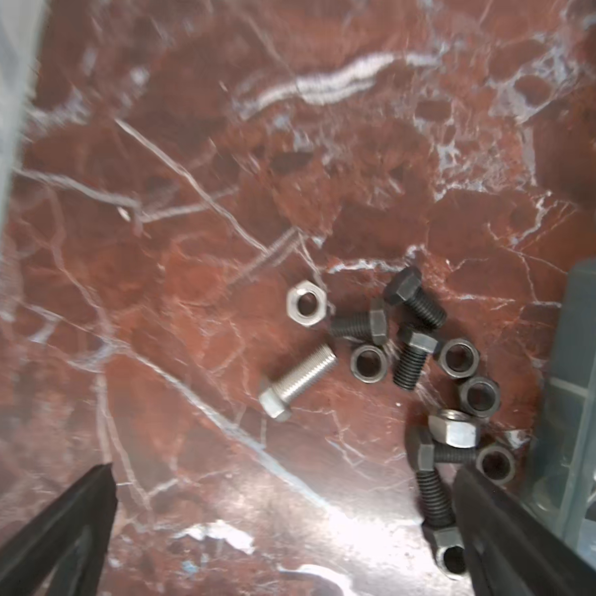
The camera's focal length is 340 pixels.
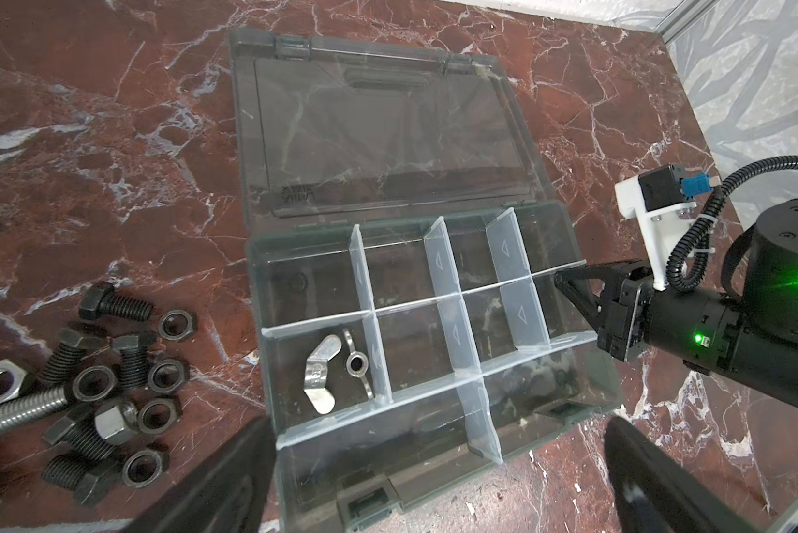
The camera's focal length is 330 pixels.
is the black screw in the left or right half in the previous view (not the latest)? right
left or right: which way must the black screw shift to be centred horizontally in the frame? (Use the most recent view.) right
